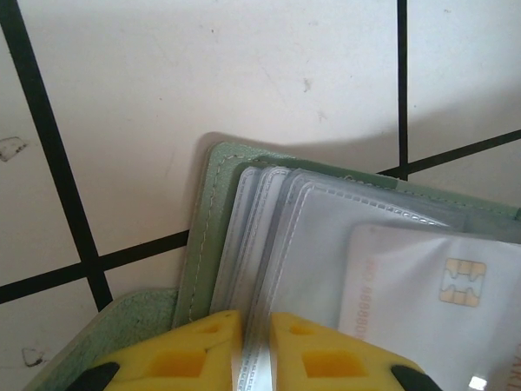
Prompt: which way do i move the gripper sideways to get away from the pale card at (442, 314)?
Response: Left

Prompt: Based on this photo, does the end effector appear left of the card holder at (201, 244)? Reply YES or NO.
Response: NO

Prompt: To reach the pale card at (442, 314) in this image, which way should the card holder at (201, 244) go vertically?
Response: Down

